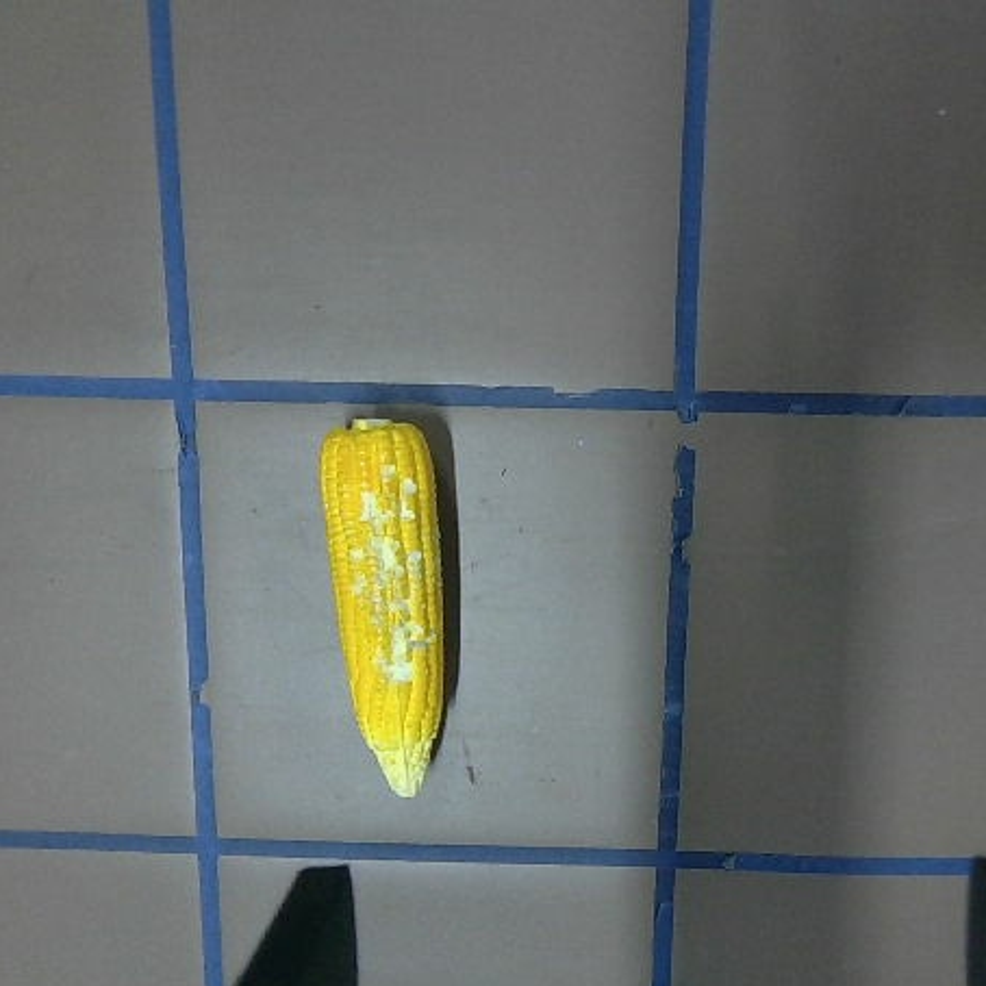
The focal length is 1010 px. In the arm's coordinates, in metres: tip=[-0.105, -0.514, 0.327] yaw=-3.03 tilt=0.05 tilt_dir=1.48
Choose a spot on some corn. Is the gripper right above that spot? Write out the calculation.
Corn: pixel (374, 468)
Spot straight below the gripper: (611, 535)
Gap right in the picture ≈ -0.103 m
Gap up in the picture ≈ 0.040 m
Picture right, in the arm's axes = (cos(yaw), sin(yaw)) = (cos(-3.03), sin(-3.03)) = (-0.994, -0.111)
Picture up, in the arm's axes = (-sin(yaw), cos(yaw)) = (0.111, -0.994)
Move = gap right × picture right + gap up × picture up = -0.103 × (-0.994, -0.111) + 0.040 × (0.111, -0.994) = (0.107, -0.028) m
Target = tip + move = (-0.105, -0.514) + (0.107, -0.028) = (0.002, -0.542) m
Length of the move = √(0.107² + (-0.028)²) = 0.111 m
Lined up (within 0.02 m)? 0.111 ≥ 0.02, so no
